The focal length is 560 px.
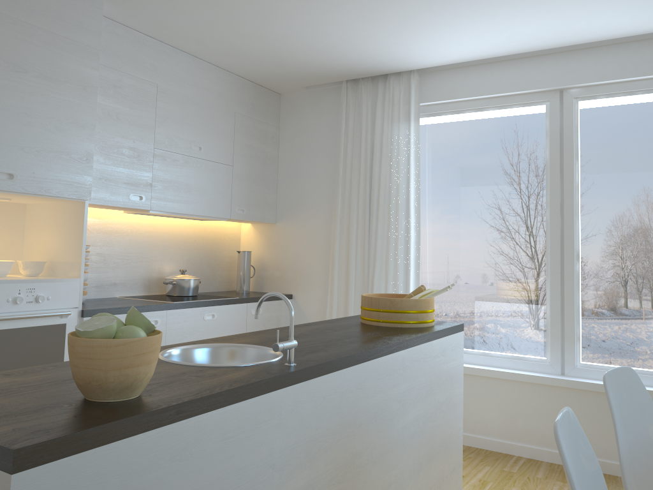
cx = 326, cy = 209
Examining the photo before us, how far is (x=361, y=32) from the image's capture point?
3.58 meters

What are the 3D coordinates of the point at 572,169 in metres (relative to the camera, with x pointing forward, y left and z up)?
(3.78, -1.65, 0.27)

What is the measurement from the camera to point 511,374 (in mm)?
3762

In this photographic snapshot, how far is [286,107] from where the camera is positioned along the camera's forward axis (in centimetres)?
498

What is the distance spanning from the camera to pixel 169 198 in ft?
12.7

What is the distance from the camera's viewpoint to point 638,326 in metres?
3.53

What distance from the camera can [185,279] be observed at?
13.6ft

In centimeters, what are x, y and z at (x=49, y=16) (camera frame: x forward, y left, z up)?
(293, 144, 100)

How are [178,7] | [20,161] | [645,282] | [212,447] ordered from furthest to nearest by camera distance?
[645,282], [178,7], [20,161], [212,447]

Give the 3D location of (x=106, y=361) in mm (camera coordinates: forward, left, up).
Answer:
(1203, 469, -324)

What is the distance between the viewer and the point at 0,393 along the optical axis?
1281 millimetres

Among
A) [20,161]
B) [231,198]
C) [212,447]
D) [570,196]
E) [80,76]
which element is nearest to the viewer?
[212,447]

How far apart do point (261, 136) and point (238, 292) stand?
1.33m

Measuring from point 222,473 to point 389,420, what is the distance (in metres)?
0.96

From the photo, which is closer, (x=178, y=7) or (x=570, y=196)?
(x=178, y=7)

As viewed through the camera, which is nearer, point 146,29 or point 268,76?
point 146,29

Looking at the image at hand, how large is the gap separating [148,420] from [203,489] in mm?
260

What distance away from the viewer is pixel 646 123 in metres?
3.60

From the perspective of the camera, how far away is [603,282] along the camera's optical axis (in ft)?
12.0

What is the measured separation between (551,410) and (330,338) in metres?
2.14

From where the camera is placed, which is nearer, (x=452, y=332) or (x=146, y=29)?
(x=452, y=332)

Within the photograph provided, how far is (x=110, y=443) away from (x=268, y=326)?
11.2 ft

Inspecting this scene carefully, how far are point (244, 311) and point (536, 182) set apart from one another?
90.6 inches
